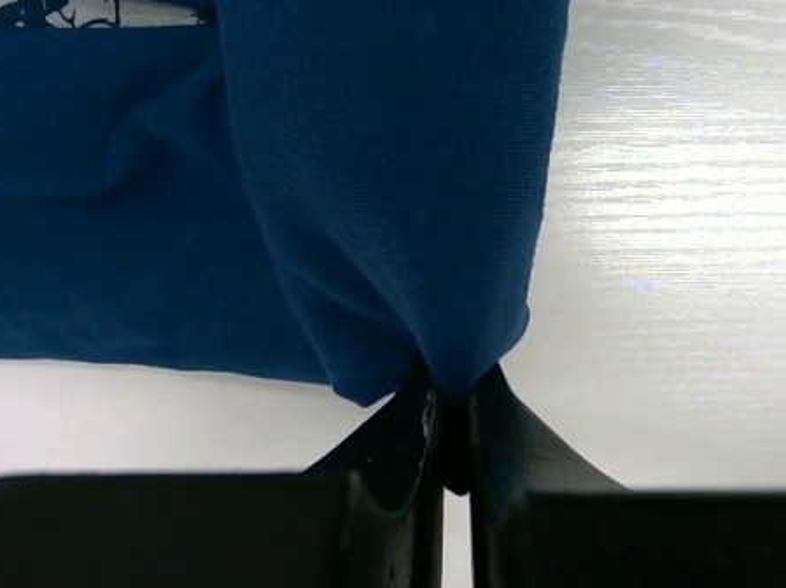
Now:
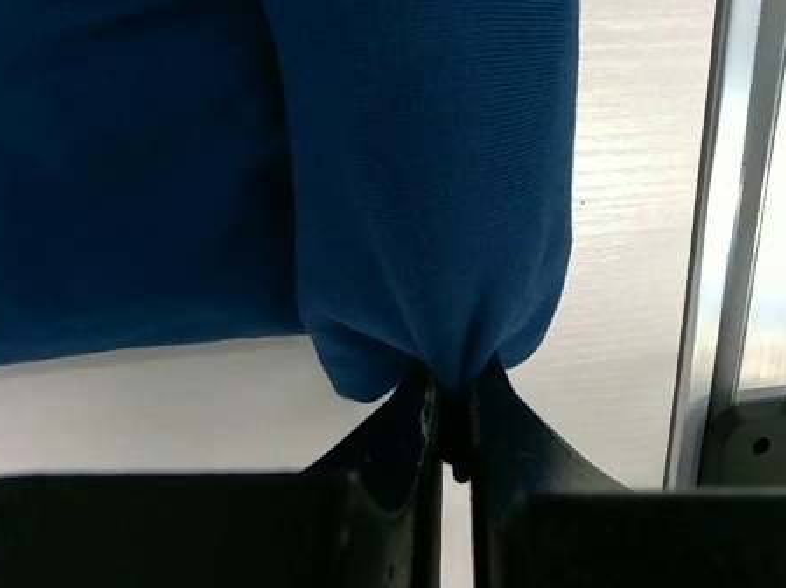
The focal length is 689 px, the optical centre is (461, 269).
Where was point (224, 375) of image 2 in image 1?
hidden
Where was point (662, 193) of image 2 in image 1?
out of view
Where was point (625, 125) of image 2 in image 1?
out of view
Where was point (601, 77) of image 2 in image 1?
out of view
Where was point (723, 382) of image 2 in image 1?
out of view
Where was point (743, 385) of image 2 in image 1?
out of view
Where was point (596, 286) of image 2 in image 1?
out of view
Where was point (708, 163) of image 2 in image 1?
out of view
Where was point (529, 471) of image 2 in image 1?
on the gripper
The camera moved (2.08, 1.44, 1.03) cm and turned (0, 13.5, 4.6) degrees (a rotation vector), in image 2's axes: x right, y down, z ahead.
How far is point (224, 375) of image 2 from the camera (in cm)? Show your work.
Match in image 1: hidden, so can't triangulate
Depth by eye ≈ 19.1 cm
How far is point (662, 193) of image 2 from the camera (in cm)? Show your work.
Match in image 1: out of view, so can't triangulate
Depth by eye ≈ 20.1 cm
